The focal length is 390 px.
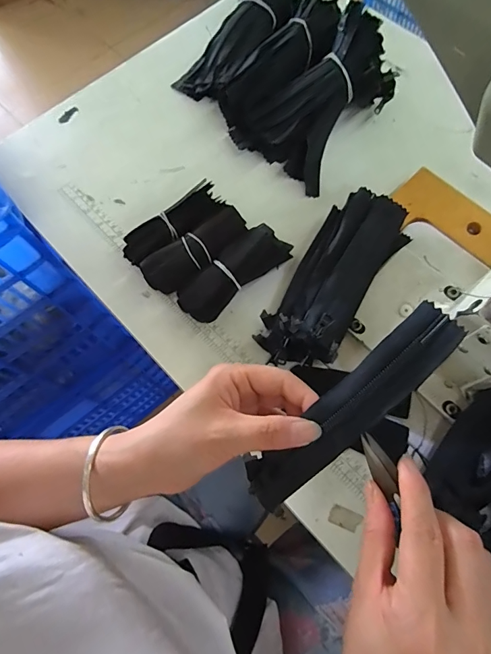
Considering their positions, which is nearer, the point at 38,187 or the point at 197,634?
the point at 197,634

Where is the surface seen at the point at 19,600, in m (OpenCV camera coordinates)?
(-0.117, 0.143, 0.209)

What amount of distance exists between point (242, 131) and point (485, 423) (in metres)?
0.40

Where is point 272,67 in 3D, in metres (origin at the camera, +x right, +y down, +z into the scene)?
(0.035, -0.310, 0.469)

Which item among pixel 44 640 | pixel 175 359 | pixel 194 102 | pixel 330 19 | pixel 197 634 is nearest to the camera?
pixel 44 640

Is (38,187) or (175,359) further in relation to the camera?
(38,187)

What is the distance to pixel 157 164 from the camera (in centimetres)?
48.7

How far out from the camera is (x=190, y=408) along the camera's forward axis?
0.26m

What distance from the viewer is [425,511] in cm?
19.4

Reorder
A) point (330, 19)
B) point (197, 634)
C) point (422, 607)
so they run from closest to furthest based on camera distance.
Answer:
1. point (422, 607)
2. point (197, 634)
3. point (330, 19)

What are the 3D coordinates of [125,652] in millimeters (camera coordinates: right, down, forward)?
(-69, 189, 227)

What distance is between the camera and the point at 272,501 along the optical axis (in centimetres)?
25.6

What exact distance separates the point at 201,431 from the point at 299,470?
0.07 metres

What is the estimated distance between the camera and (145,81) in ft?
1.78

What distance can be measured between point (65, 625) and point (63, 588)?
0.02m

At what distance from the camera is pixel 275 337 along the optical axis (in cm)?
36.7

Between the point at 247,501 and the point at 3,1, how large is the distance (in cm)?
259.3

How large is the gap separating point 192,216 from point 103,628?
0.35m

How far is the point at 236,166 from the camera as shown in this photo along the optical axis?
1.575 ft

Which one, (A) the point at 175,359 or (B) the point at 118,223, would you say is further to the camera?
(B) the point at 118,223

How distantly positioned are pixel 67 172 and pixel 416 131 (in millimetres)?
436

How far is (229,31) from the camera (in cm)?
50.1

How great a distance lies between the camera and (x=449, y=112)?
47.0cm
